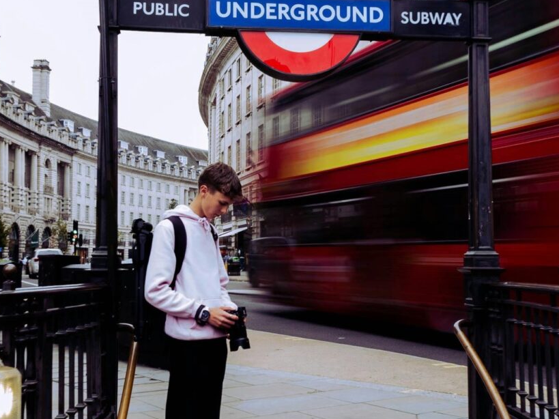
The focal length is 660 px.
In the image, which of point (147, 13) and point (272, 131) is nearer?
point (147, 13)

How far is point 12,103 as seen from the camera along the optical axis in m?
74.8

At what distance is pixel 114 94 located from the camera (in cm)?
397

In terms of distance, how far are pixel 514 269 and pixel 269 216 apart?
618 cm

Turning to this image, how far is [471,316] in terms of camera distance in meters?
4.32

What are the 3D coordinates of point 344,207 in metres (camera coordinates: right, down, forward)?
(1.08, -0.04, 11.07)

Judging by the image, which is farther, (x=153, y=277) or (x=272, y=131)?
(x=272, y=131)

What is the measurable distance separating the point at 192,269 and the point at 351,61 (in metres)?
8.81

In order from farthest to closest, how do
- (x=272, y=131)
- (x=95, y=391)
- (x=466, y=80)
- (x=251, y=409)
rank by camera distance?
(x=272, y=131) → (x=466, y=80) → (x=251, y=409) → (x=95, y=391)

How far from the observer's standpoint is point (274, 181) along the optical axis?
13140 millimetres

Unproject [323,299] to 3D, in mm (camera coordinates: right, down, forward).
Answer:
(790, 1623, 11957)

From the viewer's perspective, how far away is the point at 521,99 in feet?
26.7

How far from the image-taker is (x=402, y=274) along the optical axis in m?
9.88

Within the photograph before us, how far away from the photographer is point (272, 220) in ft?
43.7

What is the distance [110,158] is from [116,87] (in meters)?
0.43

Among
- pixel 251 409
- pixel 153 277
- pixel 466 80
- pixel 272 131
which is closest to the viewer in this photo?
pixel 153 277

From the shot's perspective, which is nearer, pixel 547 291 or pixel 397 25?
pixel 547 291

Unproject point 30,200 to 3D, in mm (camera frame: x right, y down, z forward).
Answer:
(-29564, -1012, 78325)

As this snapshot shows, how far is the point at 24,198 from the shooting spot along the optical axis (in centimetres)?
7658

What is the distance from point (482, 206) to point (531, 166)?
12.9ft

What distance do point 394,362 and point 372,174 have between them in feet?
10.5

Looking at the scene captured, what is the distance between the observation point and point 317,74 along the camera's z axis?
165 inches

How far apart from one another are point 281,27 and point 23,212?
7625cm
